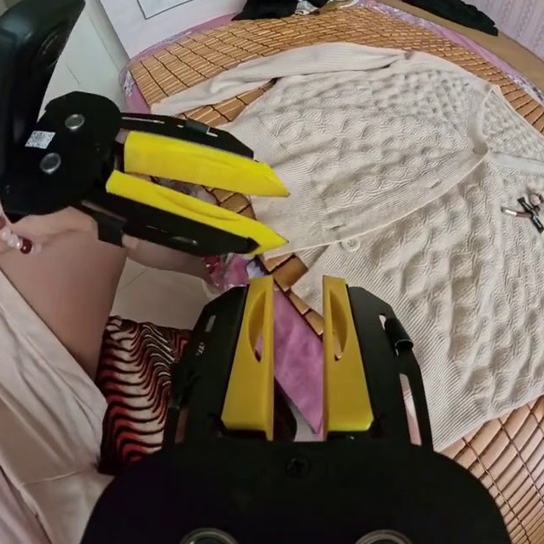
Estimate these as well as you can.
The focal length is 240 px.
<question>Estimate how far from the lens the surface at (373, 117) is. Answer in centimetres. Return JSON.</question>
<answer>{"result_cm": 27.2}</answer>
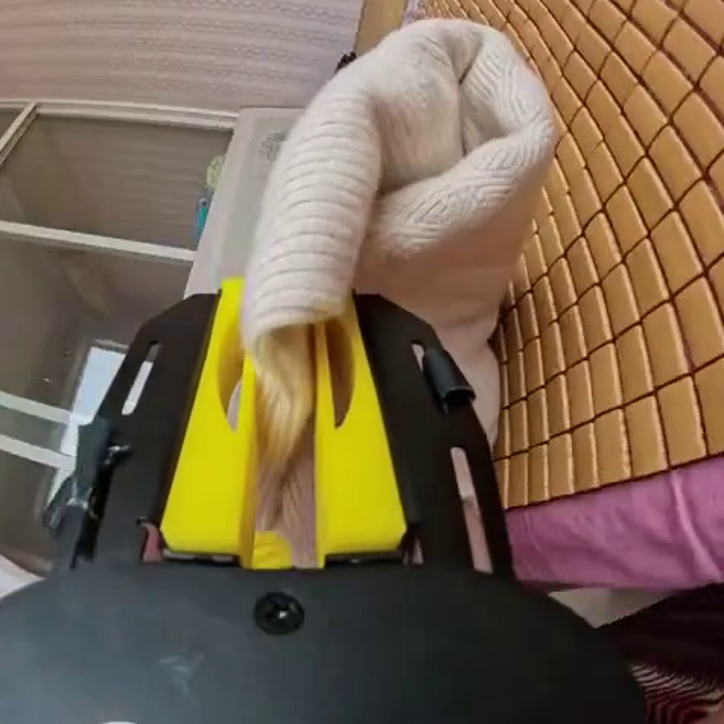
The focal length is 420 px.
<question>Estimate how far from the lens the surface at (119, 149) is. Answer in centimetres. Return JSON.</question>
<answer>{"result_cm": 188.8}</answer>
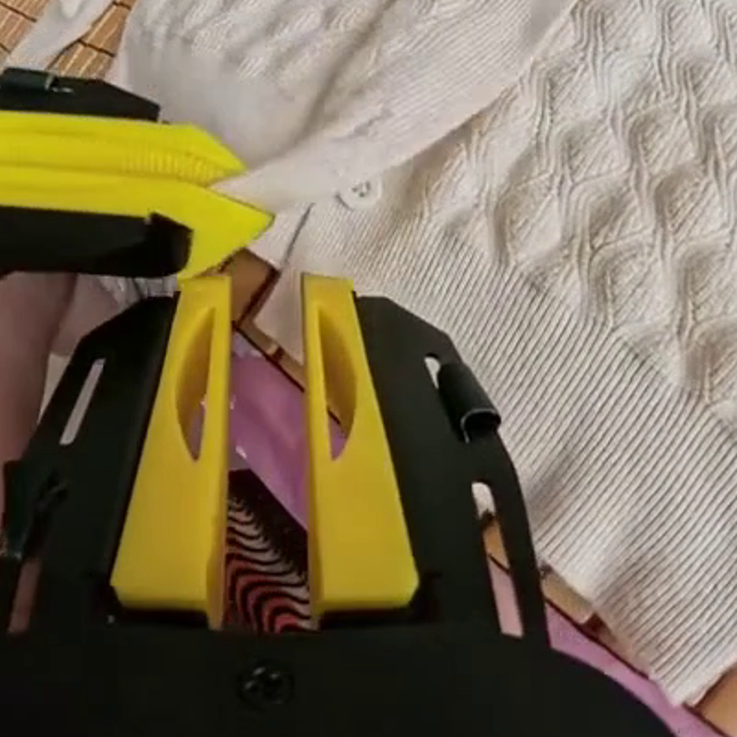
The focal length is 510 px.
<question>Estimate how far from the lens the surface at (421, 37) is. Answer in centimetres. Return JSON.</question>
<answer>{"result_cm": 20.3}</answer>
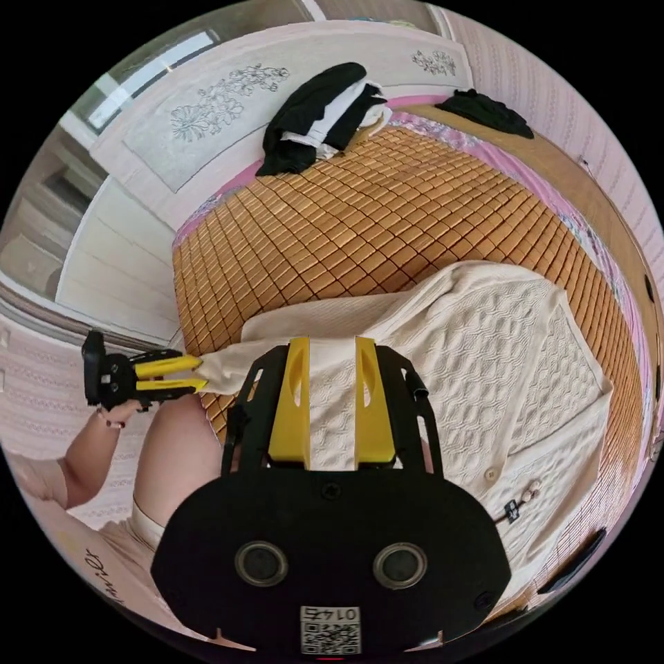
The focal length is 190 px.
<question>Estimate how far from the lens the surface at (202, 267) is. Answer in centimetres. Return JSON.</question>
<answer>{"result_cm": 42.6}</answer>
